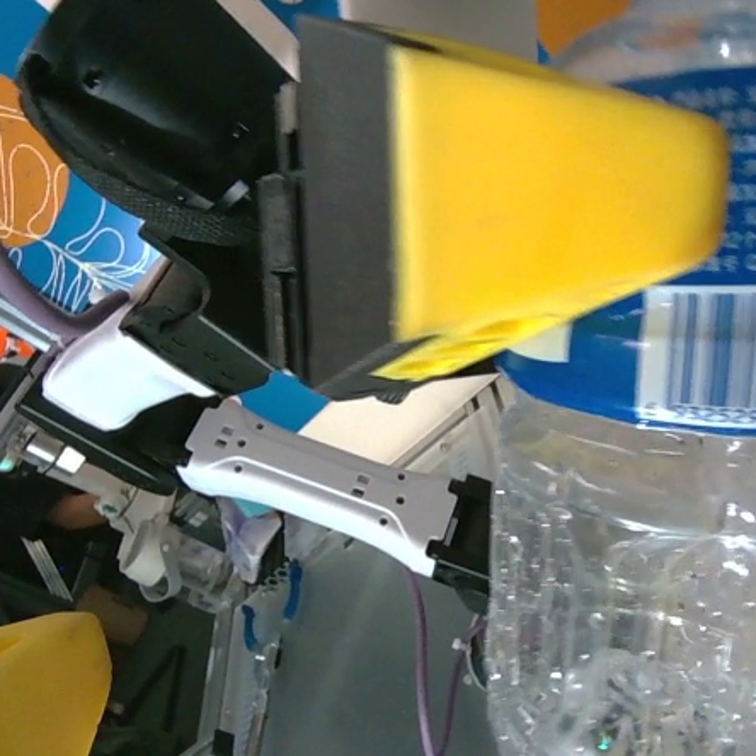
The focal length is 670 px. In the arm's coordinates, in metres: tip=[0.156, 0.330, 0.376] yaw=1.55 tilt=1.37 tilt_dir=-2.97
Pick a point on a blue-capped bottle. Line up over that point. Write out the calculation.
Blue-capped bottle: pixel (692, 486)
Where the gripper would land: (578, 722)
Gap right in the image ≈ 0.037 m
Gap up in the image ≈ 0.019 m
Image right, in the arm's axes = (cos(yaw), sin(yaw)) = (cos(1.55), sin(1.55)) = (0.021, 1.000)
Image up, in the arm's axes = (-sin(yaw), cos(yaw)) = (-1.000, 0.021)
Move = gap right × image right + gap up × image up = 0.037 × (0.021, 1.000) + 0.019 × (-1.000, 0.021) = (-0.018, 0.037) m
Target = tip + move = (0.156, 0.330) + (-0.018, 0.037) = (0.138, 0.367) m
Distance to move = √((-0.018)² + 0.037²) = 0.041 m
Lined up already (within 0.02 m)? 0.041 ≥ 0.02, so no
